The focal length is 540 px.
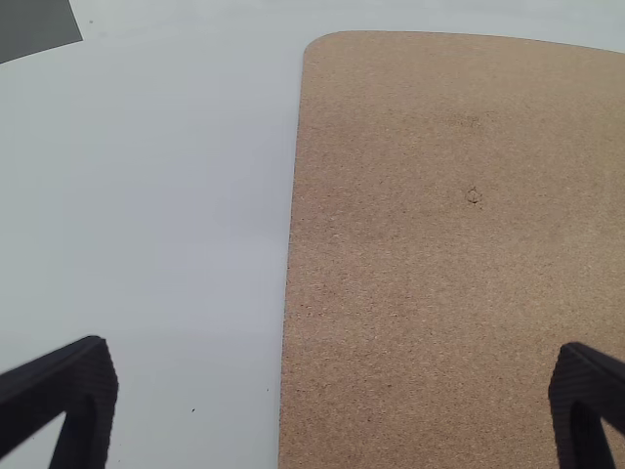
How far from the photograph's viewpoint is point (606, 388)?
0.075m

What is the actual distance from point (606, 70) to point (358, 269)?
32.0 centimetres

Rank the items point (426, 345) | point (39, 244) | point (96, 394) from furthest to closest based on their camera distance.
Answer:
point (39, 244) > point (426, 345) > point (96, 394)

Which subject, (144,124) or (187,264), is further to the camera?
(144,124)

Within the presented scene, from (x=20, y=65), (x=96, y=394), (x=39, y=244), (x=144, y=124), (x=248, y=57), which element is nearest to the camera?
(x=96, y=394)

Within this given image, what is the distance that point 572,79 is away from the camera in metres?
0.418

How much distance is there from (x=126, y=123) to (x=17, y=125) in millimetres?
140

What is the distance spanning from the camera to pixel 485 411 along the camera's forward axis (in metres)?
0.277

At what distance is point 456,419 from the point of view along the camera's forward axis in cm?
27.6

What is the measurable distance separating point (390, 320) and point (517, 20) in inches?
13.58

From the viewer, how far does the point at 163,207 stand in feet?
1.181

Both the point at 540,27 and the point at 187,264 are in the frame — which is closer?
the point at 187,264

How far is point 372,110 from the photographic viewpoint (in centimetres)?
39.8

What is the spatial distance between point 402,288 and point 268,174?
0.413 feet

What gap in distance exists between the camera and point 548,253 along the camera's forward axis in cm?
32.7

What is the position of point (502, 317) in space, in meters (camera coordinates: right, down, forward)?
(0.099, 0.043, 0.306)

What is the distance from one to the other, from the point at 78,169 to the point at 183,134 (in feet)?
0.305

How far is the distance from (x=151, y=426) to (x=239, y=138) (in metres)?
0.218

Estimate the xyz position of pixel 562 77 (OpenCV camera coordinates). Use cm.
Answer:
(20.0, -14.8, 41.9)

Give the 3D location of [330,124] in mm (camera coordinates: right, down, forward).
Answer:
(-5, -88, 392)

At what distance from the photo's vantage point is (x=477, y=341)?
0.299m

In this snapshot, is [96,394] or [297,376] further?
[297,376]

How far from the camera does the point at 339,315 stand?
0.311m
